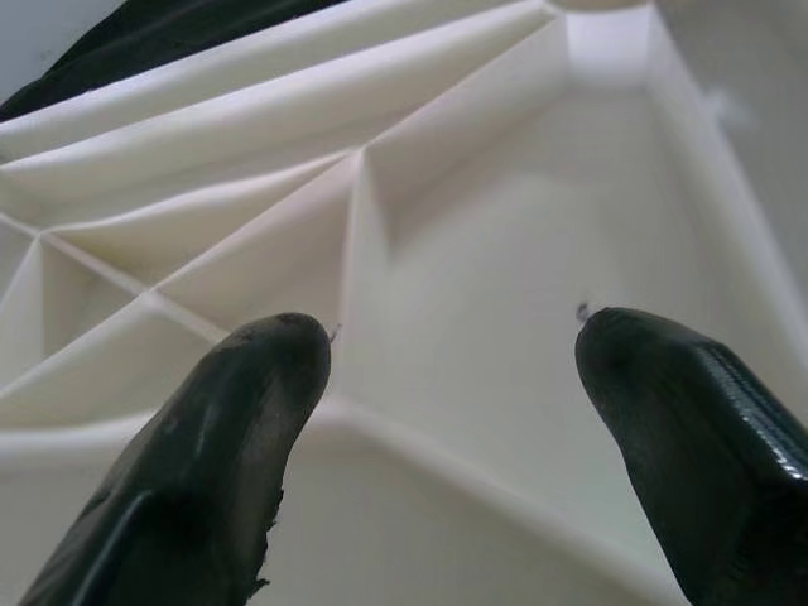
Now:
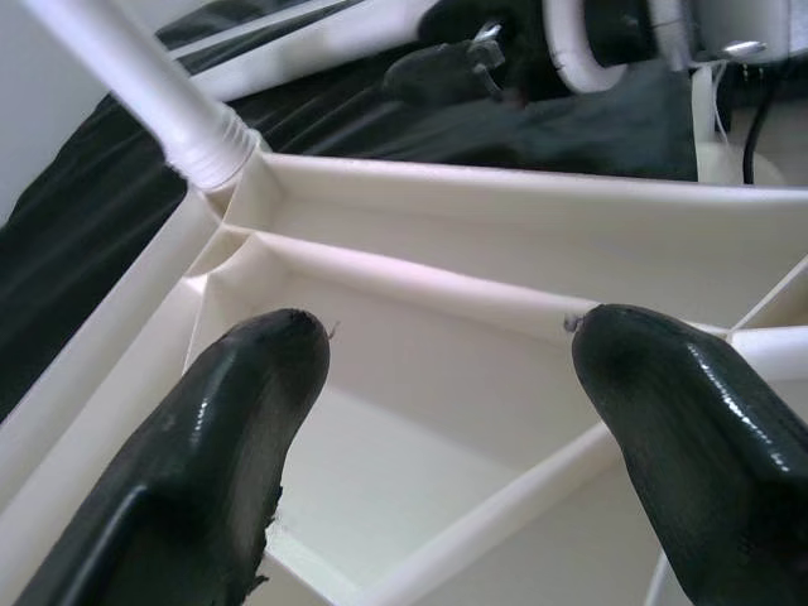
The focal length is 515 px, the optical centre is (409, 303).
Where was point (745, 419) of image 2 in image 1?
on the gripper
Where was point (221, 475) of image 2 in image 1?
on the gripper
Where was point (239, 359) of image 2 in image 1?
on the gripper
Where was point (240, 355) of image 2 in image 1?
on the gripper
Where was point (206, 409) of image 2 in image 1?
on the gripper
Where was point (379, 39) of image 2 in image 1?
out of view
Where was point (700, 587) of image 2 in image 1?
on the gripper
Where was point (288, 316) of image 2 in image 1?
on the gripper
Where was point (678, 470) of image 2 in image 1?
on the gripper
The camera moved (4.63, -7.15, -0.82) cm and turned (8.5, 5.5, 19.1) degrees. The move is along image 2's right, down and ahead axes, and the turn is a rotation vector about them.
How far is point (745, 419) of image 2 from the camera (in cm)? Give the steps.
In image 1: it moves with the camera, so can't triangulate
Estimated depth ≈ 6.1 cm
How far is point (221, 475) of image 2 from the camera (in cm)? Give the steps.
In image 1: it moves with the camera, so can't triangulate
Estimated depth ≈ 6.0 cm
